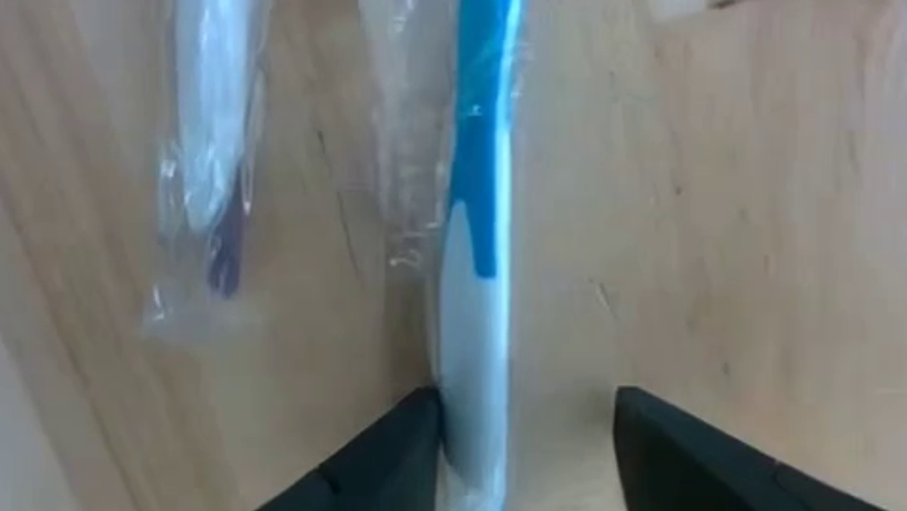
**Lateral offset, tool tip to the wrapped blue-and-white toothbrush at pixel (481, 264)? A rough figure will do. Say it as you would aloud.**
Left one centimetre.

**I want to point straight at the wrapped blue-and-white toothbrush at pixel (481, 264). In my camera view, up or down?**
Up.

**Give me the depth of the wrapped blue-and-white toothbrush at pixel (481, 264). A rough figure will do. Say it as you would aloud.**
Nine centimetres.

